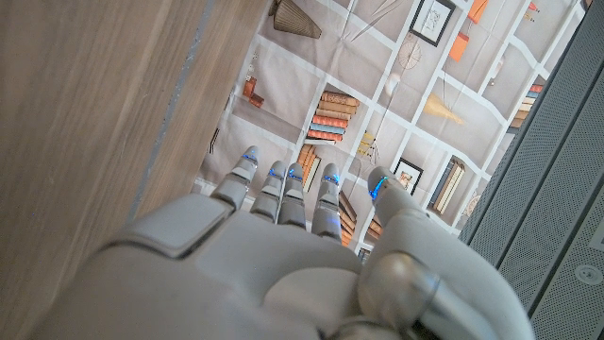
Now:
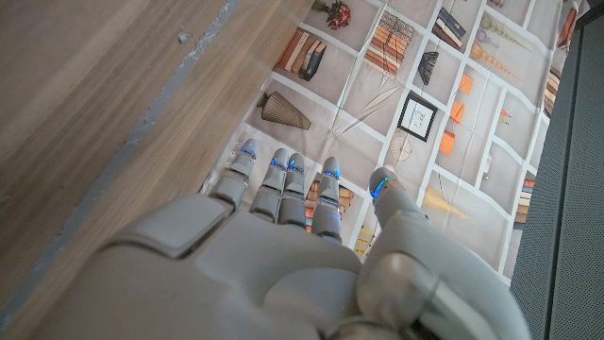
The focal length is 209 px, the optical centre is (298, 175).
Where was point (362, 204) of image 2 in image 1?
[367, 112]
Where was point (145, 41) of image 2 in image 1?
out of view
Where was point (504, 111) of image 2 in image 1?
[533, 5]
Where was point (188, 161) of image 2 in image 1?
[218, 73]
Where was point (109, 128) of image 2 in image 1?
[177, 44]
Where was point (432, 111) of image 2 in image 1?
[449, 10]
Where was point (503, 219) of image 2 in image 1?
[498, 124]
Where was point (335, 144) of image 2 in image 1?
[344, 53]
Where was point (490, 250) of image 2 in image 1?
[478, 152]
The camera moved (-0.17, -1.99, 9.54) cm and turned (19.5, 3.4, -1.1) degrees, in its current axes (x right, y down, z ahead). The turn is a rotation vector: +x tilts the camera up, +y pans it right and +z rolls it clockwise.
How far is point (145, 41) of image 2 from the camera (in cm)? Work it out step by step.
In image 1: out of view, so can't triangulate
Depth ≈ 15.6 cm
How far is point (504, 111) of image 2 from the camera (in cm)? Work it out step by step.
In image 1: (533, 5)
Lens distortion: small, but non-square pixels can throw off triangulation
Depth ≈ 62.7 cm
